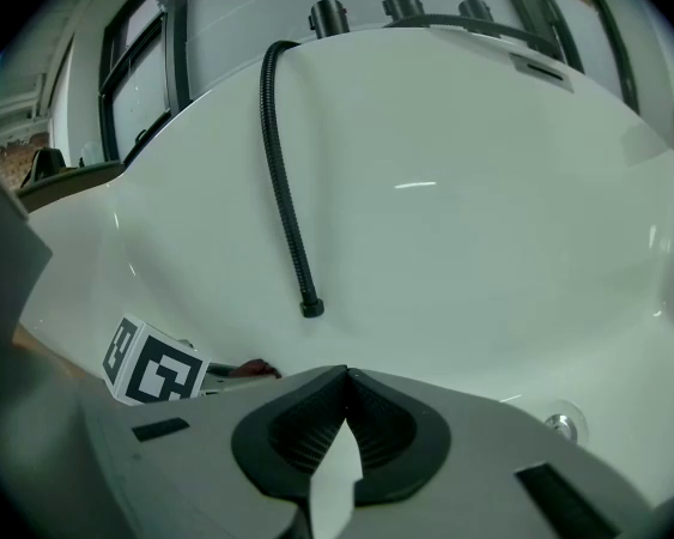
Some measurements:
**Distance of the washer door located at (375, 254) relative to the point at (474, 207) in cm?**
No washer door visible

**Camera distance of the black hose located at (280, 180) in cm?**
About 14.3 centimetres

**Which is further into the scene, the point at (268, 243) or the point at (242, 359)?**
The point at (242, 359)

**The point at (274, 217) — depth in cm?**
About 17.7 centimetres

